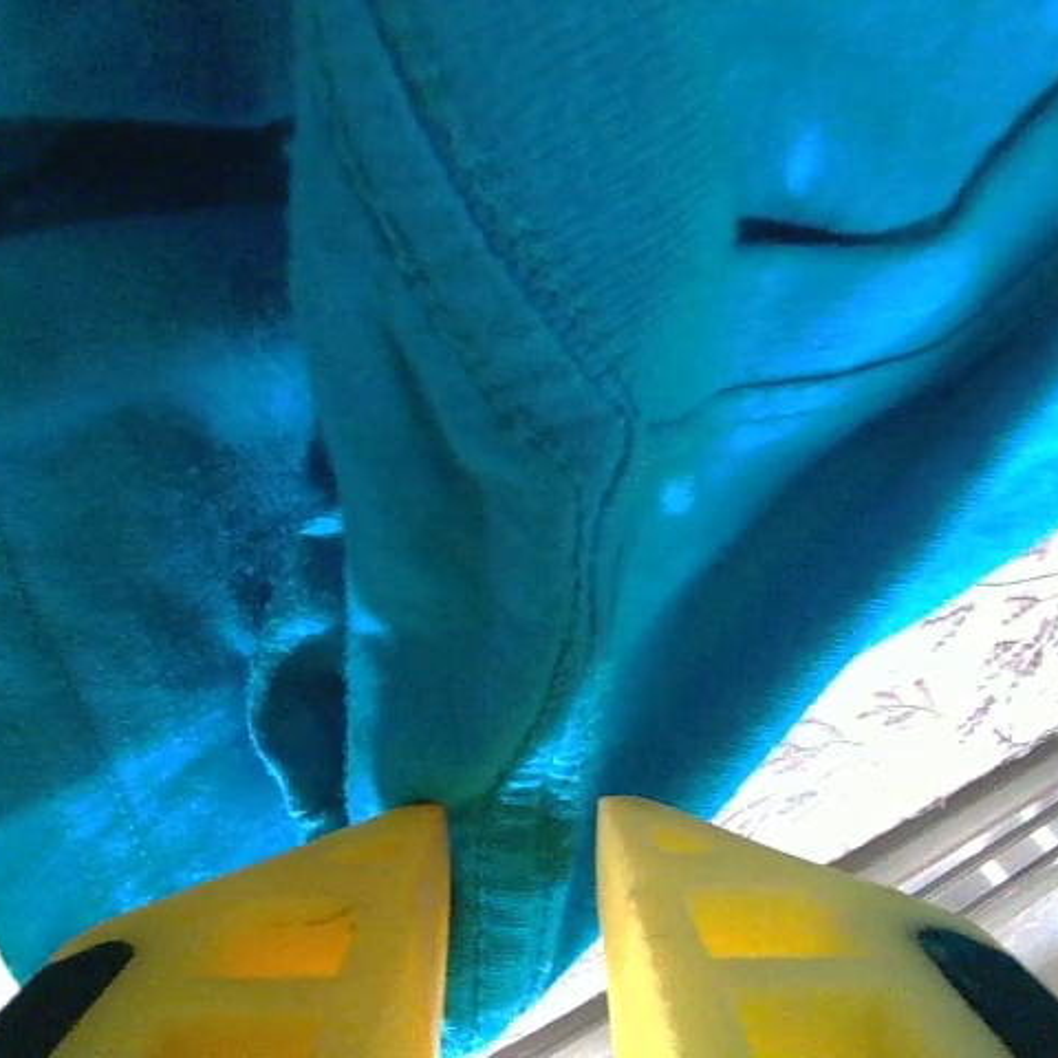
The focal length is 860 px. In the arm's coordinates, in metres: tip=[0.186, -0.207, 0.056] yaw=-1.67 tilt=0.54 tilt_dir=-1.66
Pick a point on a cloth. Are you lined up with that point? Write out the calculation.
Cloth: pixel (552, 457)
Spot straight below the gripper: (523, 843)
Offset right in the picture ≈ 0.006 m
Offset up in the picture ≈ 0.043 m
Picture right, in the arm's axes = (cos(yaw), sin(yaw)) = (cos(-1.67), sin(-1.67)) = (-0.099, -0.995)
Picture up, in the arm's axes = (-sin(yaw), cos(yaw)) = (0.995, -0.099)
Move = offset right × picture right + offset up × picture up = 0.006 × (-0.099, -0.995) + 0.043 × (0.995, -0.099) = (0.042, -0.010) m
Target = tip + move = (0.186, -0.207) + (0.042, -0.010) = (0.228, -0.217) m
Distance to move = √(0.042² + (-0.010)²) = 0.043 m
Lined up (within 0.02 m)? 0.043 ≥ 0.02, so no
